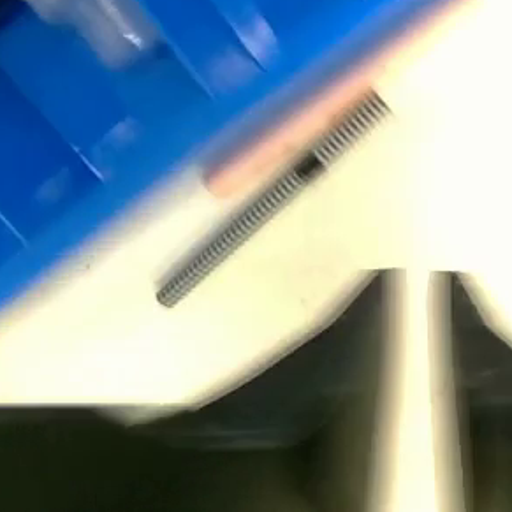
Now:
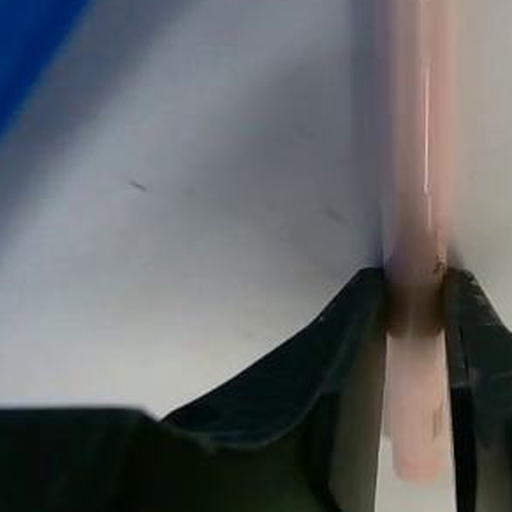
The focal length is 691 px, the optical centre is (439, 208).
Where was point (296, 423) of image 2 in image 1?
on the gripper
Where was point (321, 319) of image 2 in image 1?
on the gripper
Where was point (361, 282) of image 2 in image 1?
on the gripper
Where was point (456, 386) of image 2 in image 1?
on the gripper
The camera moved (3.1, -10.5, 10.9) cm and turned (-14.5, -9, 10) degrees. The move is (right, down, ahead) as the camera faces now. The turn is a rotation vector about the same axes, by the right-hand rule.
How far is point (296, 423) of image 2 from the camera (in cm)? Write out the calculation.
Same point in image 1: it moves with the camera, so can't triangulate
Depth ≈ 6.9 cm
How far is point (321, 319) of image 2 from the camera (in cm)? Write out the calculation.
Same point in image 1: it moves with the camera, so can't triangulate
Depth ≈ 11.1 cm
